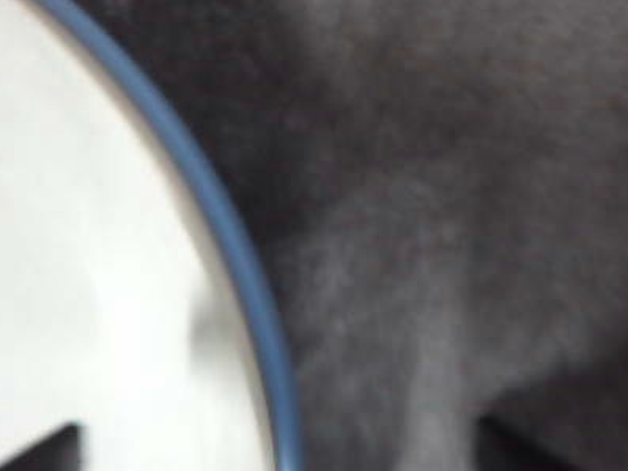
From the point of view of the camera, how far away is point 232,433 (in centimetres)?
13.3

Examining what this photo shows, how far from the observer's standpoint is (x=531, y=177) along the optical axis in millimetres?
117

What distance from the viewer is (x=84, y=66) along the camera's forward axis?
4.66 inches

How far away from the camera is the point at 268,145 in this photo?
135 millimetres

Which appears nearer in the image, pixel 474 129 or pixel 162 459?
pixel 474 129

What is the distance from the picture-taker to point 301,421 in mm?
145

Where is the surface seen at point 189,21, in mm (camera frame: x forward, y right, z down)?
(136, -24, -40)

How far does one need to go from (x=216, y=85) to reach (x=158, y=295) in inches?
1.64

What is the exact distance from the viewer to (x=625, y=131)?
4.36 inches

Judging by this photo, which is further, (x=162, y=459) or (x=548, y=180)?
(x=162, y=459)

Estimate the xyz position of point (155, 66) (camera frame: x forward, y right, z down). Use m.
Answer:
(0.141, -0.031, -0.033)

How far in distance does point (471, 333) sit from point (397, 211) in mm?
25

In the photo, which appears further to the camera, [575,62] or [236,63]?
[236,63]

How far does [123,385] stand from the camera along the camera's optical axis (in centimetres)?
14.4

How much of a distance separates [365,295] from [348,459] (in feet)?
0.116

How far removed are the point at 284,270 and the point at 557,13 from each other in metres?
0.065

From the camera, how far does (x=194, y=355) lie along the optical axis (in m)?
0.134

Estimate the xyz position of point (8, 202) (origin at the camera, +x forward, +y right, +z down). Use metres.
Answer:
(0.145, -0.063, -0.007)

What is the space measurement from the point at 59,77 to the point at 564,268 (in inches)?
3.66

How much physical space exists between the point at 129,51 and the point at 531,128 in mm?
78

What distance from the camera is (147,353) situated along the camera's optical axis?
0.139 m
